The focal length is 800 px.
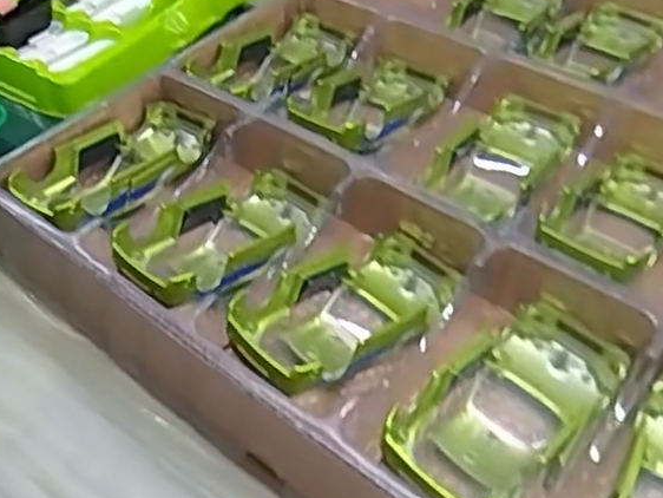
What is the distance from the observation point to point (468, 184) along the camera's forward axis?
0.508 metres

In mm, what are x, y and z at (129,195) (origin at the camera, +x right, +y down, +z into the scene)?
(-117, -31, 448)

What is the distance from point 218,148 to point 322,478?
0.211 metres

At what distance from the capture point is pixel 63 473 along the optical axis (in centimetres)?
36.4

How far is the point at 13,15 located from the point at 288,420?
413mm

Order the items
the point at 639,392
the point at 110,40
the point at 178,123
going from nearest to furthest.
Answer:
the point at 639,392 → the point at 178,123 → the point at 110,40

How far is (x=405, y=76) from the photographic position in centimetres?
58.1

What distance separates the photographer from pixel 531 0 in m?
0.648

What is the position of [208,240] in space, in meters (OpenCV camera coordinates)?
(-0.072, -0.005, 0.455)

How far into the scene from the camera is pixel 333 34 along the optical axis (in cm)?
59.8

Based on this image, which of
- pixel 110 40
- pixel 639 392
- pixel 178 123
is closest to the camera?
pixel 639 392

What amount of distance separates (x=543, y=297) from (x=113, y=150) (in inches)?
10.36

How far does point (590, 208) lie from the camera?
0.496 m

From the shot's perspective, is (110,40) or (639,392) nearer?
(639,392)

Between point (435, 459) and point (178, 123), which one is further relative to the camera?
point (178, 123)

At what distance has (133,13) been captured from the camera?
62.8 centimetres

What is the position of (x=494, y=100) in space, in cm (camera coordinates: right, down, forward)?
(10.2, -9.7, 53.2)

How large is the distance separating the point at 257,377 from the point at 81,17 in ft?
1.315

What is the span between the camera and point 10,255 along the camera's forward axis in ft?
1.394

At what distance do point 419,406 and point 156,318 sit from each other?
122mm

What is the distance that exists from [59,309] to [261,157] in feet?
0.493

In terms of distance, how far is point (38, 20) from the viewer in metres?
0.591
